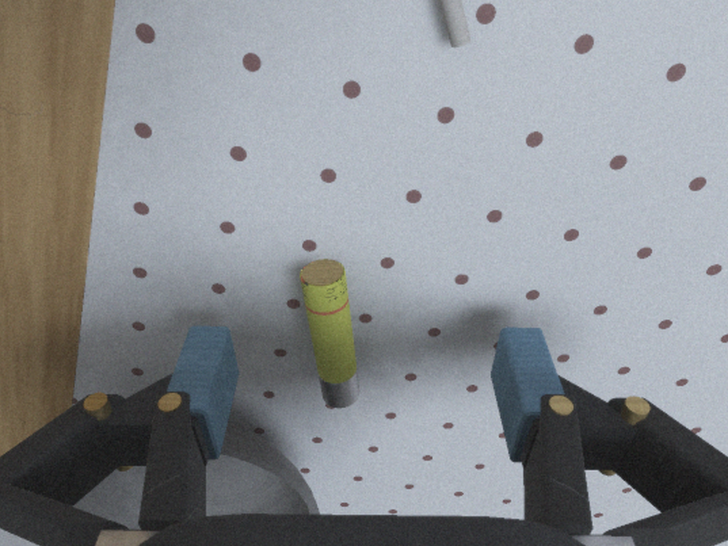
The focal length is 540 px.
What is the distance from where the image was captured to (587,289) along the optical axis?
13.4 centimetres

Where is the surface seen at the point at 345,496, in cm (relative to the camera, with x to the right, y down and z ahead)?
(-0.7, 8.2, 19.6)

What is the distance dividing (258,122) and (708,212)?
3.88 inches

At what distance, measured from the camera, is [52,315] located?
0.137 m

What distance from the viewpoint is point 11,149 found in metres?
0.108

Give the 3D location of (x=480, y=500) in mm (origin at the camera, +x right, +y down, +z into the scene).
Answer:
(43, 84, 198)

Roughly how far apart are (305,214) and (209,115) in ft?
0.094

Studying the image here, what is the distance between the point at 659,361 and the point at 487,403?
0.049m

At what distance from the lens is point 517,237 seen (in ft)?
0.406

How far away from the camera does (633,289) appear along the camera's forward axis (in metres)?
0.134

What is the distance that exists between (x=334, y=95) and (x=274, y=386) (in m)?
0.089

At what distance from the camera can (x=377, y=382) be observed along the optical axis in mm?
156

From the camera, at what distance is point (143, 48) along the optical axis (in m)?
0.097

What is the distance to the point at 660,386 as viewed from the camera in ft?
0.516
